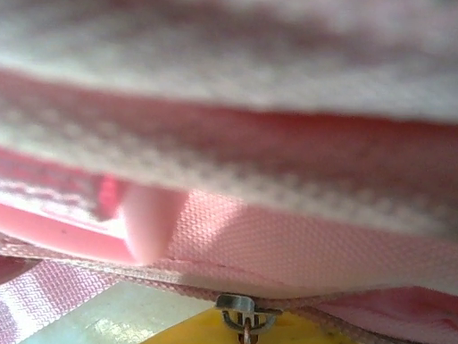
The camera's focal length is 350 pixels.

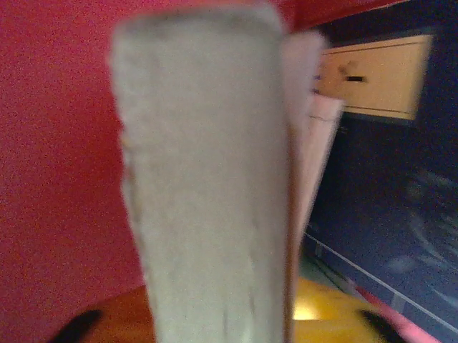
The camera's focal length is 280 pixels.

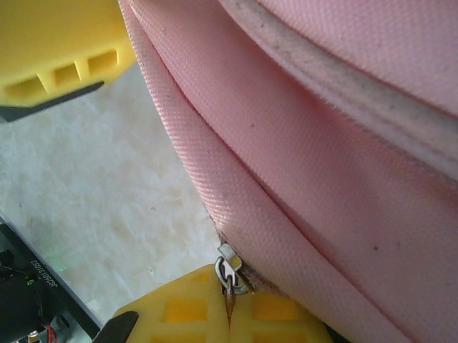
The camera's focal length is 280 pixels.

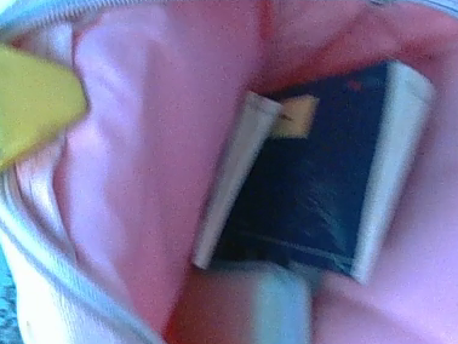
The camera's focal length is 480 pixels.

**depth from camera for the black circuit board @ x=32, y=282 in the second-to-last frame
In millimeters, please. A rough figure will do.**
around 287 mm

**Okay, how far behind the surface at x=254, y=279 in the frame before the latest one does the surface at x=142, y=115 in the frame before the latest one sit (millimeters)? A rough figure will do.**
around 139 mm

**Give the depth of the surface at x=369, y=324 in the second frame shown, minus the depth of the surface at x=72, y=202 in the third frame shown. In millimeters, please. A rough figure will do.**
-206 mm

